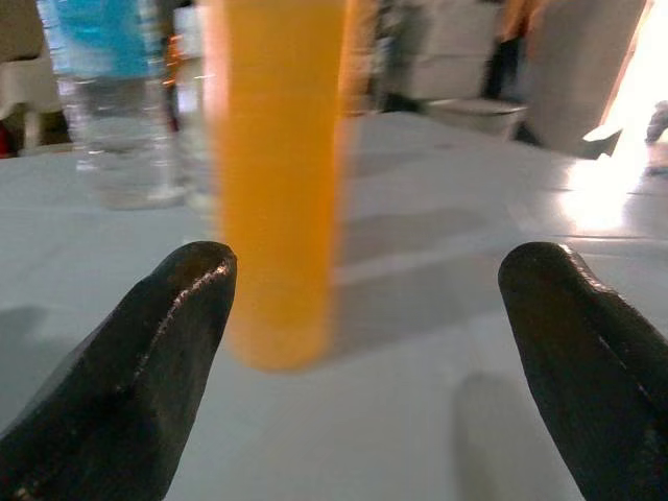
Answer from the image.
**Question:** Range to the point at <97, 74>? (in cm)
**Answer:** 27.7

**Question:** What's the straight distance from the point at <97, 74> over to the point at <450, 301>? (in cm)
**Answer:** 26.9

**Question:** Range to the orange bottle @ <276, 177>? (in cm)
**Answer:** 14.1

**Question:** Kindly provide the distance between the point at <351, 38> and the orange bottle @ <276, 177>. (in cm)
**Answer:** 4.9

**Question:** what is distance of the point at <210, 70> to the camera
(in cm)
**Answer:** 13.0

**Question:** Find the real distance, not the image one, between the point at <210, 70> and the point at <589, 343>. (in cm)
**Answer:** 12.3

**Question:** please estimate depth for the point at <181, 198>
(in cm)
**Answer:** 34.6

**Question:** I wonder if the point at <146, 335> is further away from the camera than the point at <450, 301>. Reply YES or NO.
**Answer:** NO

